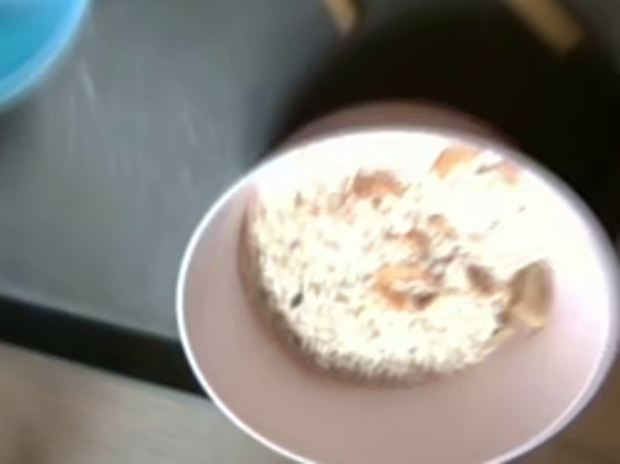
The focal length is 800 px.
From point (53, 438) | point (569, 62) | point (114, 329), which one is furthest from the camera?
point (53, 438)

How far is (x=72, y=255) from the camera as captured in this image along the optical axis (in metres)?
0.278

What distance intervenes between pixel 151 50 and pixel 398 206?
8.9 centimetres

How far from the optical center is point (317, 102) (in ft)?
0.783

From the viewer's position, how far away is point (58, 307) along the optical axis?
0.956 feet

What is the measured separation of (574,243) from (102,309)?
0.536ft

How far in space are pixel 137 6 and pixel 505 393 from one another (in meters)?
0.162

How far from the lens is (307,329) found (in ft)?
0.876

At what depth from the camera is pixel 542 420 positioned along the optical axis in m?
0.243

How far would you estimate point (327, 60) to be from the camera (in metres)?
0.231

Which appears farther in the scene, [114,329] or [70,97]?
[114,329]

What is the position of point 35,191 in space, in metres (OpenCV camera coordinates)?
(-0.092, -0.014, 0.266)

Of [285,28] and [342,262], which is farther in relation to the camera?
[342,262]

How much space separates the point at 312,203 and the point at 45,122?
89 millimetres

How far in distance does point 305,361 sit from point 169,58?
0.351 ft

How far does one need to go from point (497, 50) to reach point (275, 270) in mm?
98

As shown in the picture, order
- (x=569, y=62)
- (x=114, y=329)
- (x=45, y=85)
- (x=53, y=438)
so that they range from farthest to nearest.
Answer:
(x=53, y=438), (x=114, y=329), (x=45, y=85), (x=569, y=62)

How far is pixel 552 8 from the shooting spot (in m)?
0.217

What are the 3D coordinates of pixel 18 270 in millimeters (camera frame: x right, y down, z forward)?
(-104, 13, 285)

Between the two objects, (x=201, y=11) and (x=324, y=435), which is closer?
(x=201, y=11)

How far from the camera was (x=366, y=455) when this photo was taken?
0.259 m

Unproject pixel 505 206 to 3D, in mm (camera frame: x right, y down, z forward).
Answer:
(57, -8, 236)

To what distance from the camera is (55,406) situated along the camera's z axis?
32.0 centimetres
